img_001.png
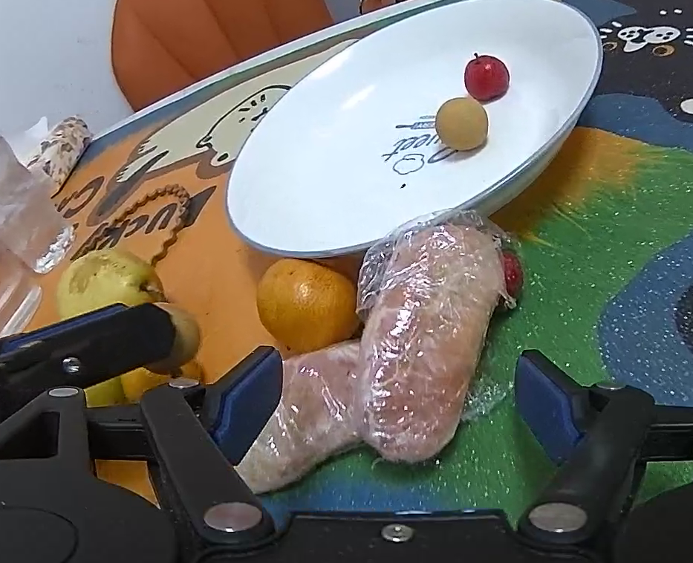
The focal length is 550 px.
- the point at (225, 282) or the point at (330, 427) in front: the point at (330, 427)
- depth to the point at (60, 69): 0.971 m
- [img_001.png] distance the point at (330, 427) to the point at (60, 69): 1.082 m
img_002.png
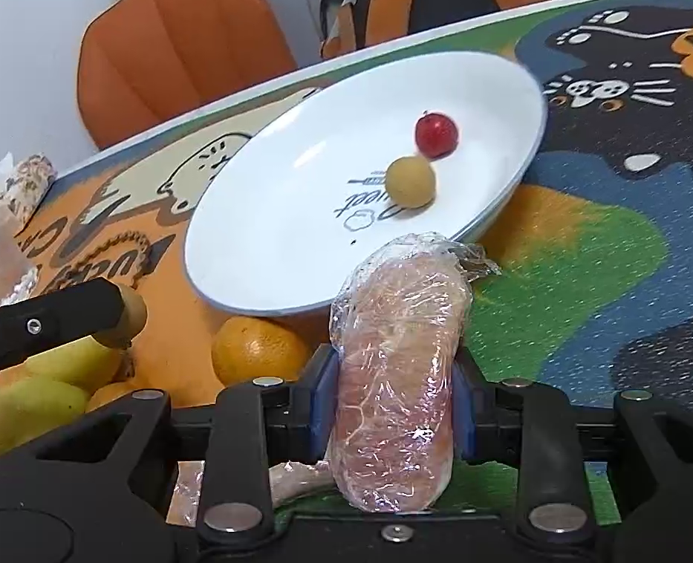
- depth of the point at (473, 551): 0.055 m
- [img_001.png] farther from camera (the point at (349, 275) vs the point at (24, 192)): the point at (24, 192)
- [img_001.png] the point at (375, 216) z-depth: 0.271 m
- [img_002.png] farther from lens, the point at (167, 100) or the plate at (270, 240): the point at (167, 100)
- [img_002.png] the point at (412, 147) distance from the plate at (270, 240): 0.101 m
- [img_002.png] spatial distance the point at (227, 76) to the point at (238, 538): 1.171 m
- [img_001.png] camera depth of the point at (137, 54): 1.071 m
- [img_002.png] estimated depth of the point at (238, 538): 0.058 m
